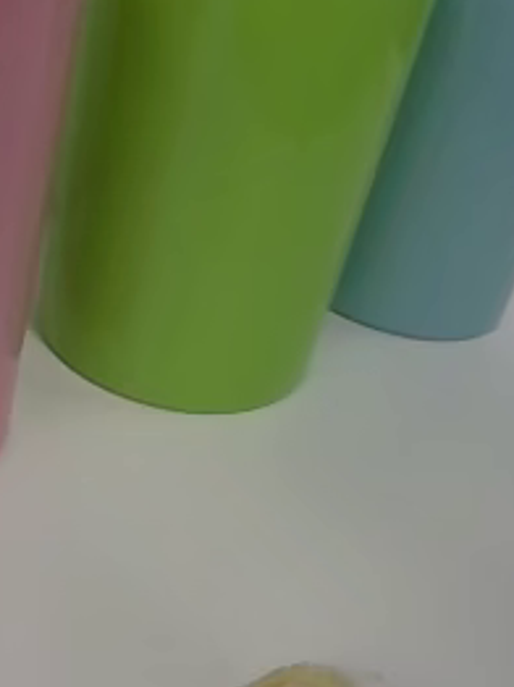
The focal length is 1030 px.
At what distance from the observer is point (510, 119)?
21.60 inches

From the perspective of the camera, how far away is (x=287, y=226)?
46.2cm

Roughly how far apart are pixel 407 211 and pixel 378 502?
177 mm

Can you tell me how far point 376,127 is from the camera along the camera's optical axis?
1.520 ft

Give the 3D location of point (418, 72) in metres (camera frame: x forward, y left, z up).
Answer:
(0.543, -0.084, 0.142)

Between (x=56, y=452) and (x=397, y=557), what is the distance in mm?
155

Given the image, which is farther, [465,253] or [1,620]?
[465,253]

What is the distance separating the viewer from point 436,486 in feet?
1.647

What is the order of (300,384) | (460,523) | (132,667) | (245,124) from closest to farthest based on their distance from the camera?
(132,667) < (245,124) < (460,523) < (300,384)

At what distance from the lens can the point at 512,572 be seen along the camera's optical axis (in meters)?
0.459

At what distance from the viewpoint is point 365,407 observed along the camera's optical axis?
1.797 ft

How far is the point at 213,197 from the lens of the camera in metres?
0.444

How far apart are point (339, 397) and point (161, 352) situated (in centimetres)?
11.2

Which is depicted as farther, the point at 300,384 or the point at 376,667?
the point at 300,384

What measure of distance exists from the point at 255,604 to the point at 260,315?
0.139 metres

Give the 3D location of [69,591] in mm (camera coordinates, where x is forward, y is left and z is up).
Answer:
(392, 72, -94)

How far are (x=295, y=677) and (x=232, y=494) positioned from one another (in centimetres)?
15.8

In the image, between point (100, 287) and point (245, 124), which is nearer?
point (245, 124)

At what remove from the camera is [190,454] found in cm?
48.1

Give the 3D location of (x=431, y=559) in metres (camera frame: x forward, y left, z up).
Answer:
(0.455, -0.074, -0.092)

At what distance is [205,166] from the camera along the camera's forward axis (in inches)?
17.18

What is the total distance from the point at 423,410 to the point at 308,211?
14.9cm

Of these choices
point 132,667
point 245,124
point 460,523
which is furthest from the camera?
point 460,523
